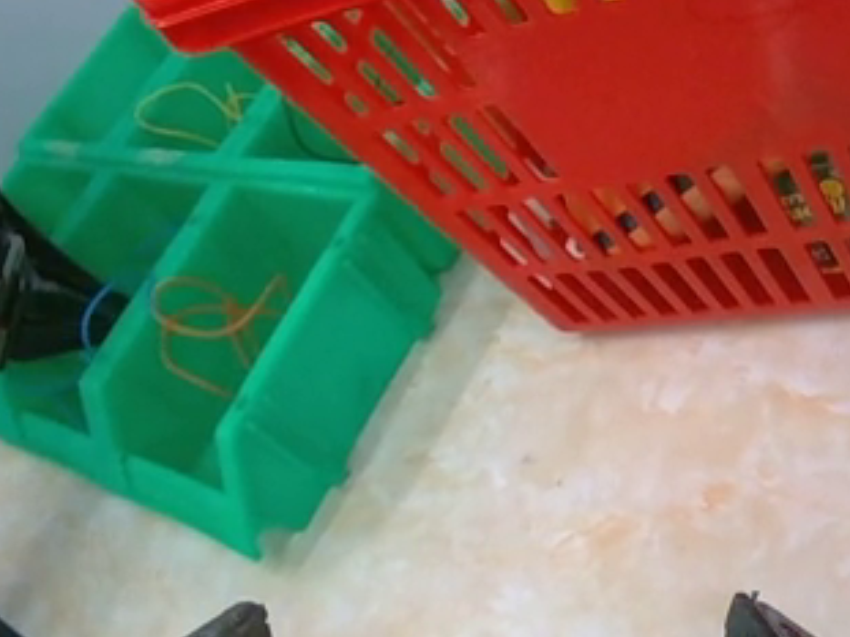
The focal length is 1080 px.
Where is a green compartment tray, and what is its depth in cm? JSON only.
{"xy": [228, 433], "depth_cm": 47.0}
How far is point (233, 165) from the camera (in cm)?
56.6
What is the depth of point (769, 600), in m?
0.398
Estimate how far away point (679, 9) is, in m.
0.297
